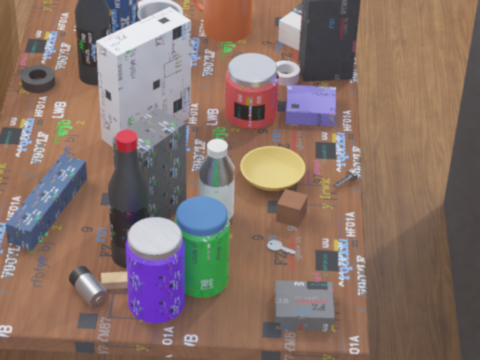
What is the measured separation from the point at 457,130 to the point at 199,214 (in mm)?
1329

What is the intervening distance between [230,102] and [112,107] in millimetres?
210

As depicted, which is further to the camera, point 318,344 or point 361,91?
point 361,91

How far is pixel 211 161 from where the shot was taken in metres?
1.948

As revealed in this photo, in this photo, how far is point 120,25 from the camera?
2.334 metres

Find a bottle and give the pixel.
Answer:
[126,195]

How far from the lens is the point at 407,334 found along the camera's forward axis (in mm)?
2873

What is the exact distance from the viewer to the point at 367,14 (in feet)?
12.628

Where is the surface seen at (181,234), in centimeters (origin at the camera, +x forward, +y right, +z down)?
(180.8, -8.1, 7.6)

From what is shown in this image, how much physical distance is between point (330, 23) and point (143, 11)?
0.334 meters

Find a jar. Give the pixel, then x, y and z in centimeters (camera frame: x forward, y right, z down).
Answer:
(155, 270), at (179.1, -11.7, 12.5)

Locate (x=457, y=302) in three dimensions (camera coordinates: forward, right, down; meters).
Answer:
(2.922, 0.489, 0.276)

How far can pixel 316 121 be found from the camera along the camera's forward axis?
7.288 feet

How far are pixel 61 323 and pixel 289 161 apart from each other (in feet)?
1.617

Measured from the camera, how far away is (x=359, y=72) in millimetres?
3625

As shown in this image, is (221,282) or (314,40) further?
(314,40)

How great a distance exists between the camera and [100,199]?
2.069 meters

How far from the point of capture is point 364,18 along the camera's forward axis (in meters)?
3.833

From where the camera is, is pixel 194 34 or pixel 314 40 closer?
pixel 314 40
